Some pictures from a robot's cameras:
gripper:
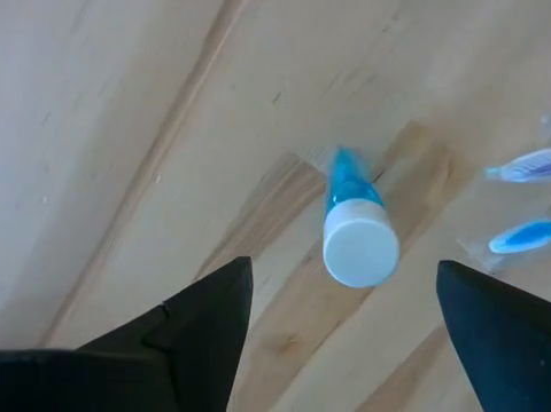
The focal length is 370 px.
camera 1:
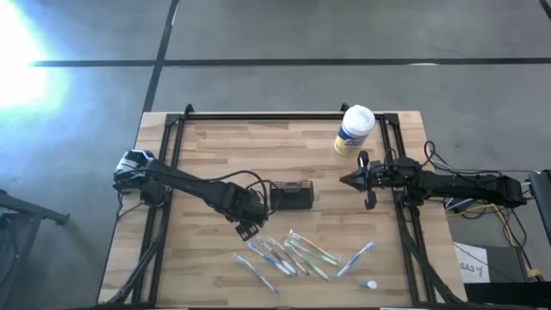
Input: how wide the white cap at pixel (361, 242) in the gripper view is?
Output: 2 cm
